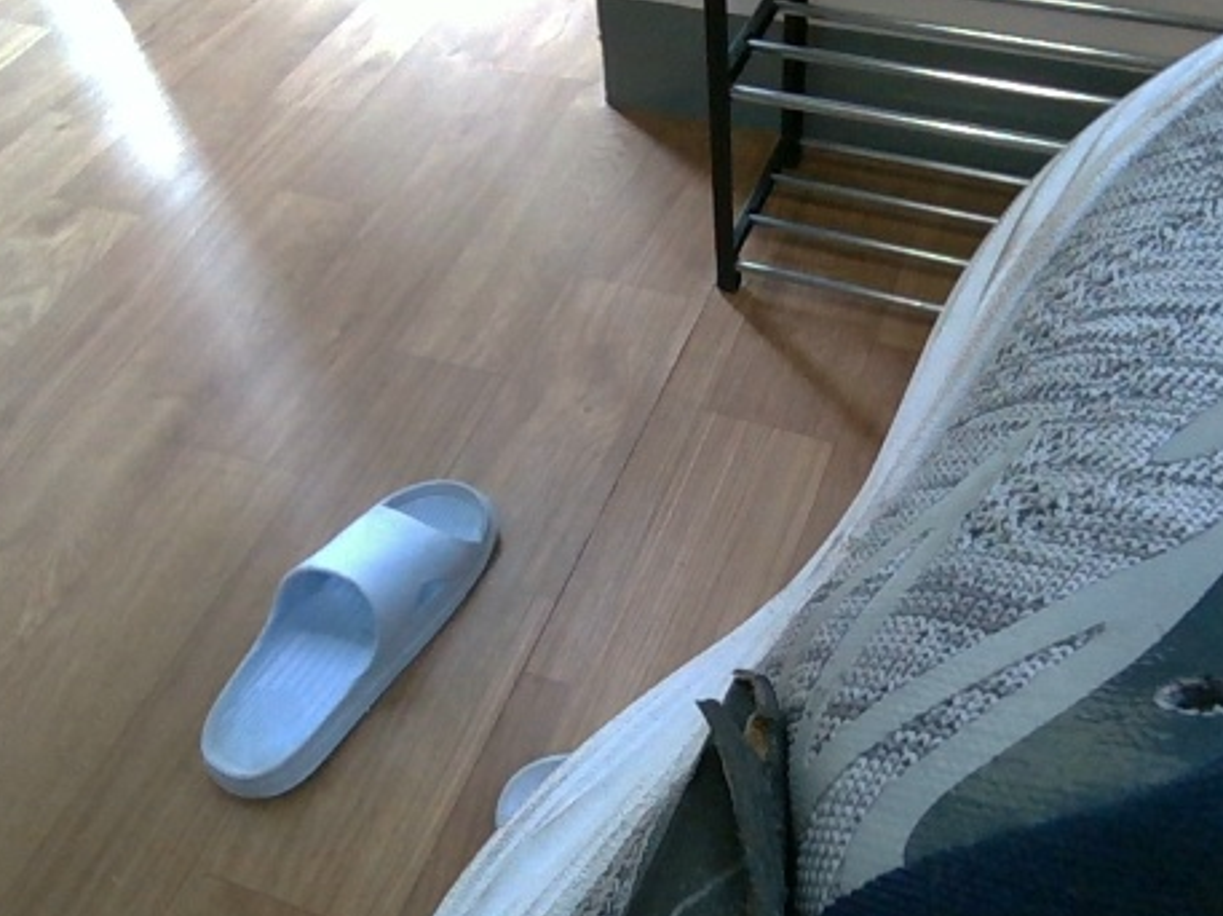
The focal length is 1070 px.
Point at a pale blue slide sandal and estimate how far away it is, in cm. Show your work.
Pixel: (365, 603)
Edges: (213, 773), (465, 485)
Span in the image = √((465 − 213)² + (773 − 485)²) = 383 px
Physical span ≈ 24.4 cm
Depth = focal length × physical span / span in the image = 1070 × 24.4 / 383 = 68.2 cm
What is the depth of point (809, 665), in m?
0.095
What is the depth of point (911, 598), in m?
0.091
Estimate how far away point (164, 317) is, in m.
0.934
